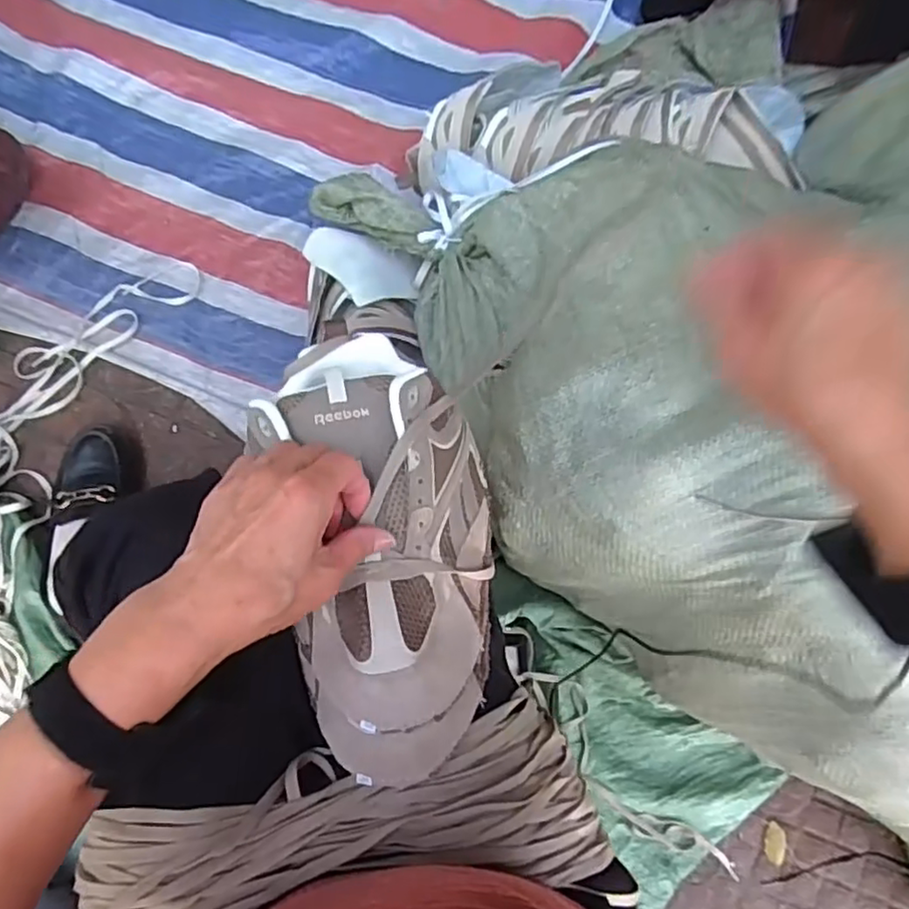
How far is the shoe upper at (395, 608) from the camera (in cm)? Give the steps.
Opposite edges: (321, 343), (424, 780)
Physical span ≈ 28.1 cm
Span in the image = √((424 - 321)² + (780 - 343)²) = 449 px
Focal length ≈ 640 px
Depth = focal length × physical span / span in the image = 640 × 28.1 / 449 = 40.1 cm
